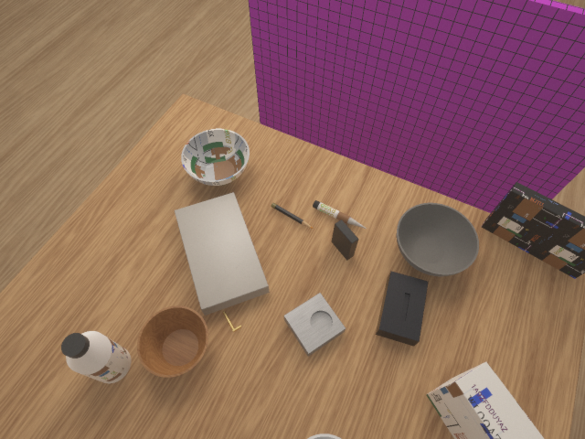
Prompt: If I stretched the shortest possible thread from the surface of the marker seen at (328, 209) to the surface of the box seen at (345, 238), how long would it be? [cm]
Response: approx. 3.2 centimeters

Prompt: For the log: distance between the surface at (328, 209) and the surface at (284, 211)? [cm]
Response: approx. 8.3 centimeters

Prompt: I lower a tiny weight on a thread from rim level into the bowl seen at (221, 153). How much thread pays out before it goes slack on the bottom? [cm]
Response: approx. 5.2 centimeters

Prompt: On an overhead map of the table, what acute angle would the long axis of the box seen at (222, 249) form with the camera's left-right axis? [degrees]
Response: approx. 69 deg

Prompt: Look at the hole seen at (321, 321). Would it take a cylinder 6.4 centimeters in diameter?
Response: no

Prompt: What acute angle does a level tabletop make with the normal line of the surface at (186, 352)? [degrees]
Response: approx. 90 deg

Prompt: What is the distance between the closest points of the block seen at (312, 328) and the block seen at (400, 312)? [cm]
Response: approx. 5.0 centimeters

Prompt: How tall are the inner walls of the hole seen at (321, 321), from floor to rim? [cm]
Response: approx. 0.8 centimeters

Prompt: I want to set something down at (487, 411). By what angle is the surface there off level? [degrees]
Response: approx. 0 deg

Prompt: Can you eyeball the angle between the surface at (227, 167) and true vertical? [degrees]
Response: approx. 90 deg

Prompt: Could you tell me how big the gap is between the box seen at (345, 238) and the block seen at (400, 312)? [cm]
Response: approx. 6.9 centimeters

